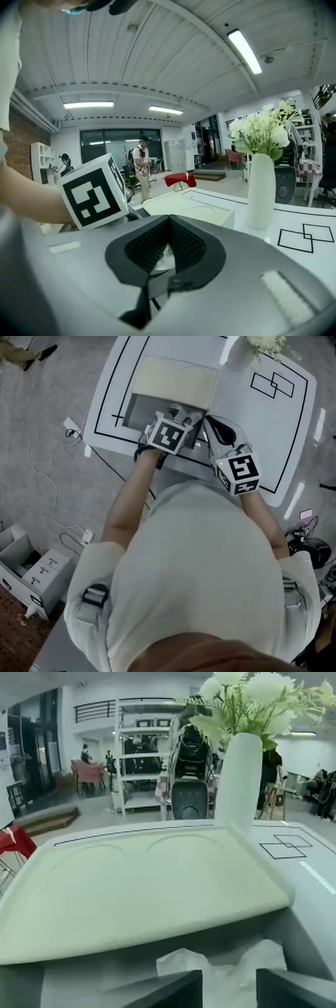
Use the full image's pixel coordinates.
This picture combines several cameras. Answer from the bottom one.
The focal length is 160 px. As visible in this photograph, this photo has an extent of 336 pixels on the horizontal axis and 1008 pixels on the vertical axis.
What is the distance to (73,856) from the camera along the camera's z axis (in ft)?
0.561

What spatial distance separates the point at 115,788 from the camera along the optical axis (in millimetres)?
3055

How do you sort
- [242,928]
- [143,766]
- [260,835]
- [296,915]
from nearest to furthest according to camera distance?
[296,915], [242,928], [260,835], [143,766]

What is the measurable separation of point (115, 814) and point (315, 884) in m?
3.037

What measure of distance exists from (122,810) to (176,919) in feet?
9.575

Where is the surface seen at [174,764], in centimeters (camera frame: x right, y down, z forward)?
(3.2, -58.3, 130.4)

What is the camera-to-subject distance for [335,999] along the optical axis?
0.78 inches

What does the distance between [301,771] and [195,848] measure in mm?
5058

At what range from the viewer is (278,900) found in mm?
96

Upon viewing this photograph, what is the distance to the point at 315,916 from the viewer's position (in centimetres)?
14.0

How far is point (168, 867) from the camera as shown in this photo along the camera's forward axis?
0.140 metres

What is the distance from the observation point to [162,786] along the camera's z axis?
6.017 feet

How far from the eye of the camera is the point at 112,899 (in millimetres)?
115

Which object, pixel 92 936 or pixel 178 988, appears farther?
pixel 92 936

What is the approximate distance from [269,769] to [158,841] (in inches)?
98.26

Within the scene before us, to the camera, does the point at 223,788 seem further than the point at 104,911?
Yes

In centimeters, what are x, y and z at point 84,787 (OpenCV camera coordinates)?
(-189.1, -121.1, 383.0)
